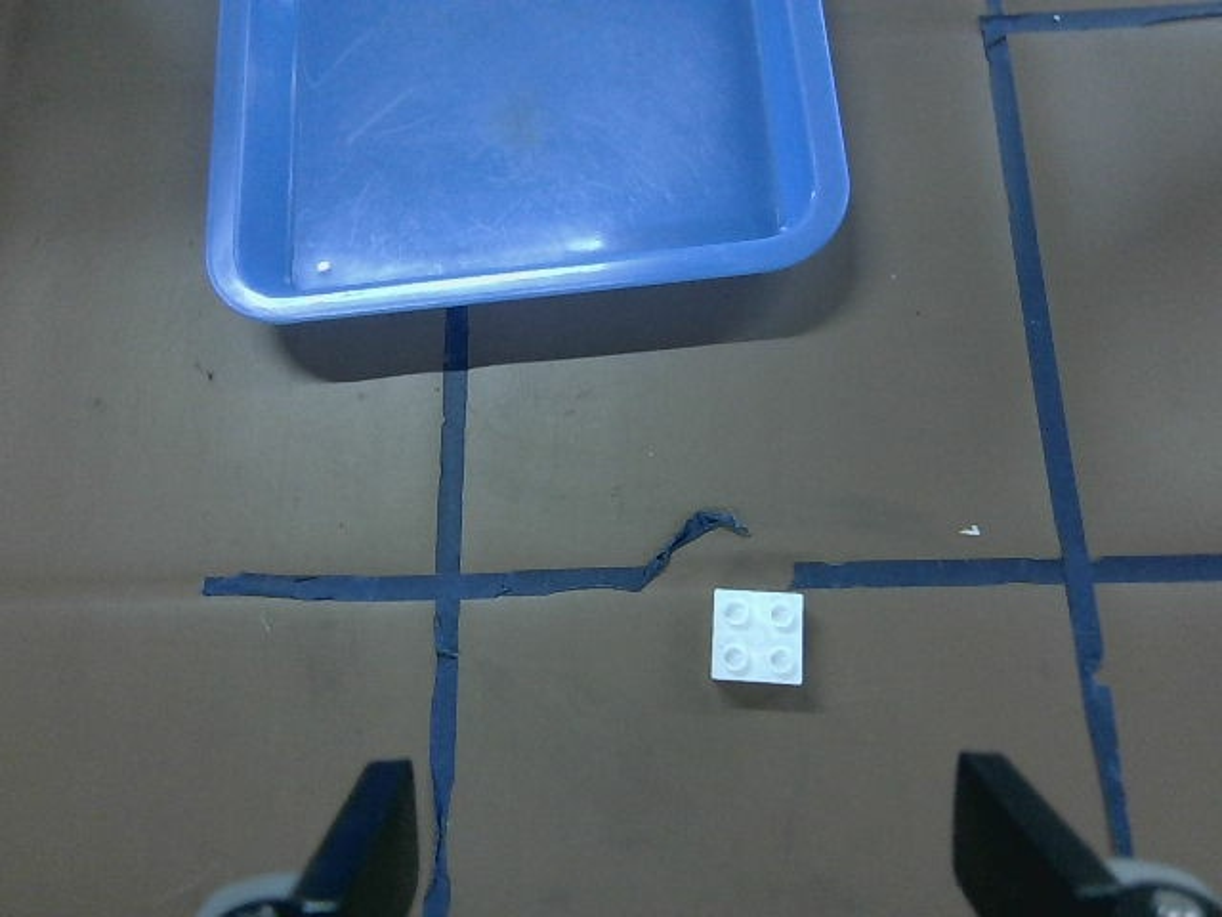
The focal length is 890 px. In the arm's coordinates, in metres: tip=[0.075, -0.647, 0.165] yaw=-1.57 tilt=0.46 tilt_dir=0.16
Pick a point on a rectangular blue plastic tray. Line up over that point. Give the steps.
Rectangular blue plastic tray: pixel (417, 153)
Where the gripper would land: (690, 774)
Gap right in the image ≈ -0.112 m
Gap up in the image ≈ 0.268 m
Image right, in the arm's axes = (cos(yaw), sin(yaw)) = (cos(-1.57), sin(-1.57)) = (0.001, -1.000)
Image up, in the arm's axes = (-sin(yaw), cos(yaw)) = (1.000, 0.001)
Move = gap right × image right + gap up × image up = -0.112 × (0.001, -1.000) + 0.268 × (1.000, 0.001) = (0.268, 0.112) m
Target = tip + move = (0.075, -0.647) + (0.268, 0.112) = (0.343, -0.535) m
Distance to move = √(0.268² + 0.112²) = 0.290 m
Lined up before moving (within 0.02 m)? 0.290 ≥ 0.02, so no
